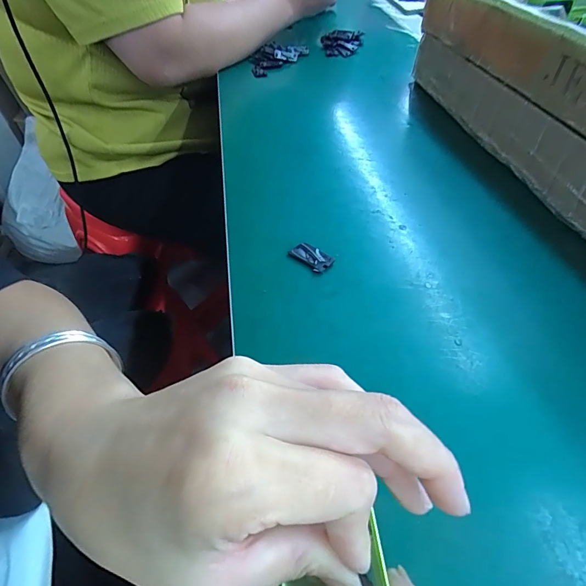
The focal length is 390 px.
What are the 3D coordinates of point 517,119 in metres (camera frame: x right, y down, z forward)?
(0.185, -0.142, 0.317)

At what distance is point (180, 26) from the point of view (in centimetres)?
51.2

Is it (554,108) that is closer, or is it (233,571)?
(233,571)

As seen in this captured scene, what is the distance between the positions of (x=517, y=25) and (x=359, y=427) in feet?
1.151

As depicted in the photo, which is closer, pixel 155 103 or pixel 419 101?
pixel 419 101

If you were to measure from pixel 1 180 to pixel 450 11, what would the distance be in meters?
1.651

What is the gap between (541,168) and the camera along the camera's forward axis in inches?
11.88

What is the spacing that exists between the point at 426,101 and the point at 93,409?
47.0cm

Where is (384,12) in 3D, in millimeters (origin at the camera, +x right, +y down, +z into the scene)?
(168, -513, 705)

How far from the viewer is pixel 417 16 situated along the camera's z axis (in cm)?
61.2

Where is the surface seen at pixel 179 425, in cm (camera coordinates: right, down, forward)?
(-3.4, 4.0, 11.6)

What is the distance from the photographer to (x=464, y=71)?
368 mm

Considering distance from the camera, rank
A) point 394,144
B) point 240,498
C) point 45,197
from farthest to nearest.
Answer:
point 45,197 > point 394,144 > point 240,498

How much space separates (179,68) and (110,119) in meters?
0.170

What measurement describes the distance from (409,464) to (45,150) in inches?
31.36

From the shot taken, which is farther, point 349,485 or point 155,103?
point 155,103

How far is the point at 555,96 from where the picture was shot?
0.283 meters

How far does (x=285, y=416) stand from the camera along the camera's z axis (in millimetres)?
118

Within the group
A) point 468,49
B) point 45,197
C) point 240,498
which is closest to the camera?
point 240,498

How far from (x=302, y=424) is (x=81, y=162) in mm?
700

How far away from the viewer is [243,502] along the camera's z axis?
10.0 centimetres

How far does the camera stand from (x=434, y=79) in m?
0.419

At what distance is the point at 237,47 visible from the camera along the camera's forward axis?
548mm
